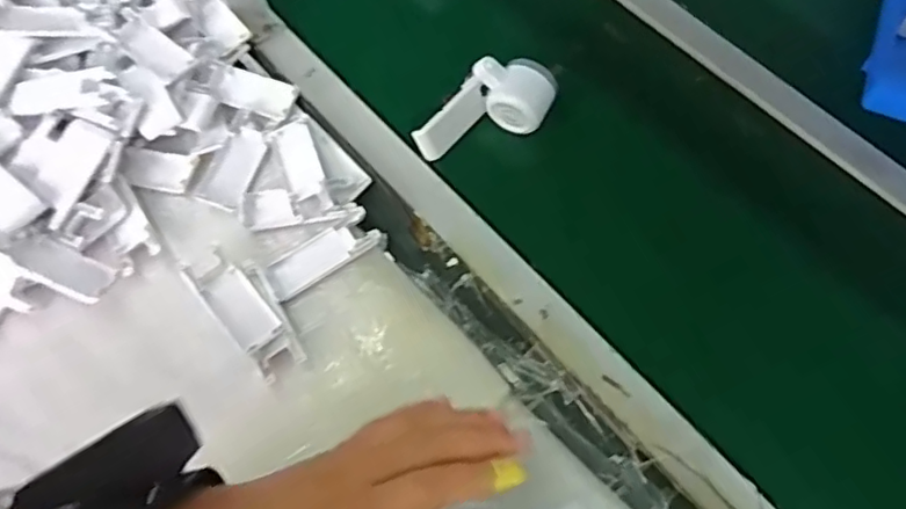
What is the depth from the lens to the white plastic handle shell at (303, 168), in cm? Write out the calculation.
Edges: (287, 123), (318, 216)
Actual size parallel to the image plane ≈ 9.4 cm
Apparent size = √((318 - 287)² + (216 - 123)²) = 98 px
Focal length ≈ 670 px
Depth = focal length · actual size / apparent size = 670 · 9.4 / 98 = 64.3 cm
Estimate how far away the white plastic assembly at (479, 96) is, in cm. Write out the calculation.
Edges: (526, 58), (432, 162)
Actual size parallel to the image plane ≈ 14.0 cm
Apparent size = √((526 - 432)² + (162 - 58)²) = 140 px
Depth = focal length · actual size / apparent size = 670 · 14.0 / 140 = 67.0 cm
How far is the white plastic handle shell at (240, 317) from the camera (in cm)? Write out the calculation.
Edges: (213, 248), (302, 362)
Actual size parallel to the image plane ≈ 12.3 cm
Apparent size = √((302 - 213)² + (362 - 248)²) = 145 px
Depth = focal length · actual size / apparent size = 670 · 12.3 / 145 = 56.8 cm
